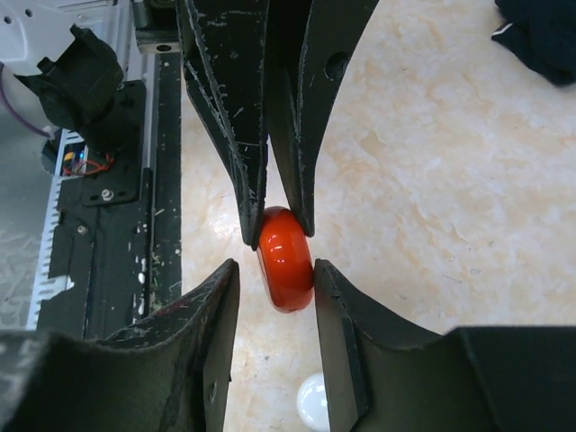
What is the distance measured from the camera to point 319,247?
0.390 meters

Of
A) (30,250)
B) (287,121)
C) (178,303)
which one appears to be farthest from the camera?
(30,250)

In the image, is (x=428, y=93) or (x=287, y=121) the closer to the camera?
(x=287, y=121)

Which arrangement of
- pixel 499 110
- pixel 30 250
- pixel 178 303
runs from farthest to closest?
pixel 499 110, pixel 30 250, pixel 178 303

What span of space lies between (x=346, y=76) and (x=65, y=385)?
514mm

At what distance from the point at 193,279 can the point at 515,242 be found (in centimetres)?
34.8

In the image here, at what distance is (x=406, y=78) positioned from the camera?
1.568 ft

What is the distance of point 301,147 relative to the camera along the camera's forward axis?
0.125m

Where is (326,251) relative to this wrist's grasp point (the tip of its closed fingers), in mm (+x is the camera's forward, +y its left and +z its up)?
(237, -46, -16)

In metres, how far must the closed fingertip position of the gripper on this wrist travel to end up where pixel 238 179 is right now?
0.041

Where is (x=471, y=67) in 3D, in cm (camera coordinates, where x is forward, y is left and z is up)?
(47.7, -25.0, 20.7)

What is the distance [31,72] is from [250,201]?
12.64 inches

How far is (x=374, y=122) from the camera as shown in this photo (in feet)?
1.483

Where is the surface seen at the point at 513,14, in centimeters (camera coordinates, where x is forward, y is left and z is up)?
(47.7, -30.8, 27.9)

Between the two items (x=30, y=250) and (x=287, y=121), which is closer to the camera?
(x=287, y=121)

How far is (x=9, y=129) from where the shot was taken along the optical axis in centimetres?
49.7

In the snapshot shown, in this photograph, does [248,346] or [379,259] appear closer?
[248,346]

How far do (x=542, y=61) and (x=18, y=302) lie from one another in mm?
698

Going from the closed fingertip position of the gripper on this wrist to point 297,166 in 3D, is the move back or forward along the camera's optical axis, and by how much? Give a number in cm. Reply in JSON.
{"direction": "back", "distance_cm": 1.9}

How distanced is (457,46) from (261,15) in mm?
515

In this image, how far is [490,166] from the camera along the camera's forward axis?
41.2 centimetres

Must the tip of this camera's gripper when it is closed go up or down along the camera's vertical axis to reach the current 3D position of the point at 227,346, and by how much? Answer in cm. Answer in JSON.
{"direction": "down", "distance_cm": 2.1}

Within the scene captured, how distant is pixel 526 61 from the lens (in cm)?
46.6

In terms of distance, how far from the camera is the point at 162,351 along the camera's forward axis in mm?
55

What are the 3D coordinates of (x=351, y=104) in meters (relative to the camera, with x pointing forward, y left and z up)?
(0.467, -0.084, 0.151)

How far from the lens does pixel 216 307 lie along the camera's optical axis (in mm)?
95

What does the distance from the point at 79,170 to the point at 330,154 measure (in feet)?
1.058
